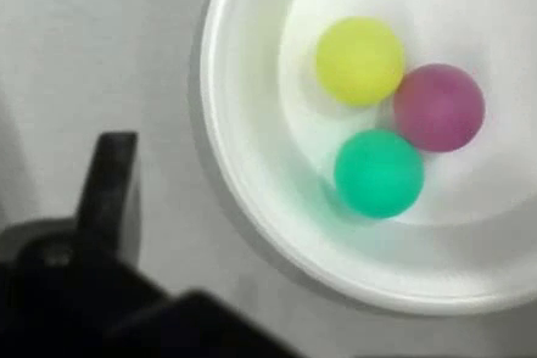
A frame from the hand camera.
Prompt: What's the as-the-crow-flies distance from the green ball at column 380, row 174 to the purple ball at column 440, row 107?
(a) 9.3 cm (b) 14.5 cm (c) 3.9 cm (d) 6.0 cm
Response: c

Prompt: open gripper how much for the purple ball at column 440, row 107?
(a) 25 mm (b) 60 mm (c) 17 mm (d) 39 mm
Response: d

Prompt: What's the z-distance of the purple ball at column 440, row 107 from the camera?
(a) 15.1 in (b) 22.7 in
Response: a

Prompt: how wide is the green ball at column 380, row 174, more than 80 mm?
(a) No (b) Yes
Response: a

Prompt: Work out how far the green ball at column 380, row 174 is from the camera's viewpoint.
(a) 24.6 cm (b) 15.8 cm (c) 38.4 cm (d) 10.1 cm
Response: c

